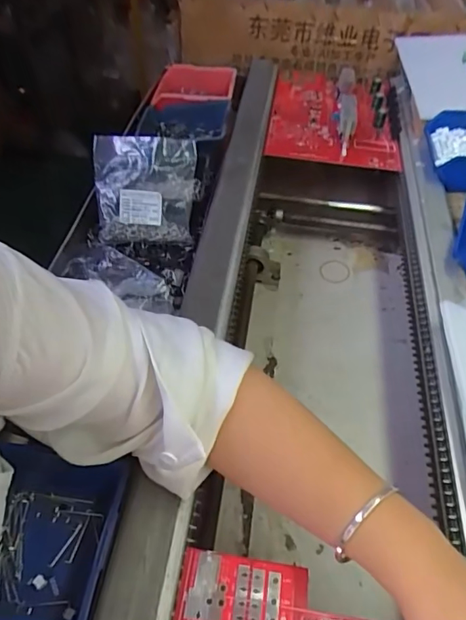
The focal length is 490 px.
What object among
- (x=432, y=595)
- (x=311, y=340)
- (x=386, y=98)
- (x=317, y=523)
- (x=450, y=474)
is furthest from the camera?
(x=386, y=98)

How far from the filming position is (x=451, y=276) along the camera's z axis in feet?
1.825

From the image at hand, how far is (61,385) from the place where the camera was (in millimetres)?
287

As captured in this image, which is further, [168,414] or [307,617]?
[307,617]

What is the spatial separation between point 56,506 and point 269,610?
0.196 m

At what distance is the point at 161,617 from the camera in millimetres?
324

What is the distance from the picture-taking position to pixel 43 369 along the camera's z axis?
28.2cm

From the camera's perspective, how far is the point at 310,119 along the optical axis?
2.763ft

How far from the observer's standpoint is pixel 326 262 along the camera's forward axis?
74.2 centimetres

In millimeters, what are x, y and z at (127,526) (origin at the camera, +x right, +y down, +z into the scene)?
(-76, 156, 354)

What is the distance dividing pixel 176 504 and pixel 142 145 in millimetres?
427

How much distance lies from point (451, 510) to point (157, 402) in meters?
0.250

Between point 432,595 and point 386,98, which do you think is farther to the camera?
point 386,98

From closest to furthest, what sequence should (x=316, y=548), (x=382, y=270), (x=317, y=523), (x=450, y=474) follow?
(x=317, y=523) < (x=450, y=474) < (x=316, y=548) < (x=382, y=270)

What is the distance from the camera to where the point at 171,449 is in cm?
30.8

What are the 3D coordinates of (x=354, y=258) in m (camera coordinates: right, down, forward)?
(0.184, -0.078, 0.750)

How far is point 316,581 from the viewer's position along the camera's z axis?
1.487 ft

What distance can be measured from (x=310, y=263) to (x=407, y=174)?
192 millimetres

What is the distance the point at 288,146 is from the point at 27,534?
0.620 m

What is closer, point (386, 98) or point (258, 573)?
point (258, 573)

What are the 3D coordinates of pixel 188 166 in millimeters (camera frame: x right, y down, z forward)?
(-55, -179, 613)

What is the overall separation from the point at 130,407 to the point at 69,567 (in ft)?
0.532

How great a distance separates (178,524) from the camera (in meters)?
0.362
